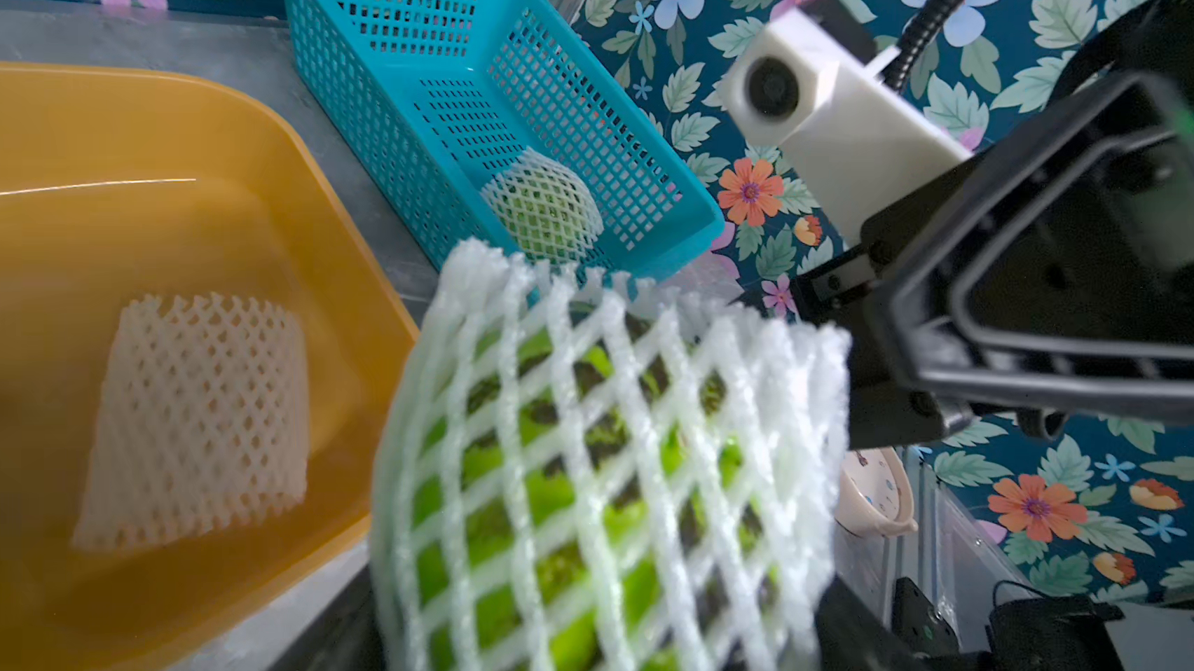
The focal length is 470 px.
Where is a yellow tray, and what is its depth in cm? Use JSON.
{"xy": [134, 184], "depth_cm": 26.3}
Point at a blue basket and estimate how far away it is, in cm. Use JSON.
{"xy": [447, 70], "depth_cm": 50.4}
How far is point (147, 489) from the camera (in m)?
0.18
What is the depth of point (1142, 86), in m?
0.09
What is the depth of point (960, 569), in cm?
54.9
